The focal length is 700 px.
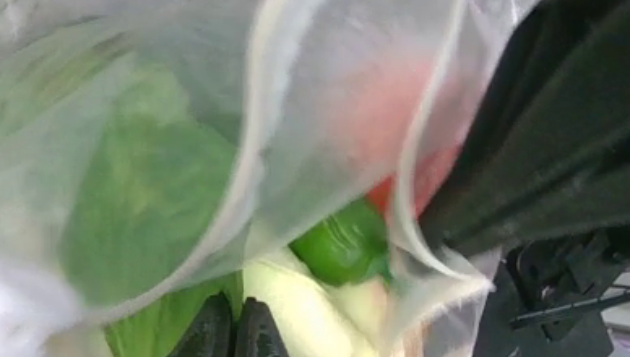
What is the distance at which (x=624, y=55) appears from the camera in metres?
0.131

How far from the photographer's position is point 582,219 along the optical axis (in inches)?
6.48

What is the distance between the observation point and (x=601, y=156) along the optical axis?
6.02 inches

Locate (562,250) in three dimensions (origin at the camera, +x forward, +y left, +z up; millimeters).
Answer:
(447, -155, -46)

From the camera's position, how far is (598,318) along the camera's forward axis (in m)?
0.475

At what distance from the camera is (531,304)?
1.428ft

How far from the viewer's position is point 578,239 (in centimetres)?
45.6

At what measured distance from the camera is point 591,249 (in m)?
0.458

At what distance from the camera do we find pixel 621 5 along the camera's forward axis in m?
0.128

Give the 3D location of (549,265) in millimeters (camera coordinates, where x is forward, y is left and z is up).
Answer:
(442, -145, -55)

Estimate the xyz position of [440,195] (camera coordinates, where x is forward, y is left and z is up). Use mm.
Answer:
(185, -32, -5)

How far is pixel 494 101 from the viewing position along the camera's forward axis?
174 millimetres
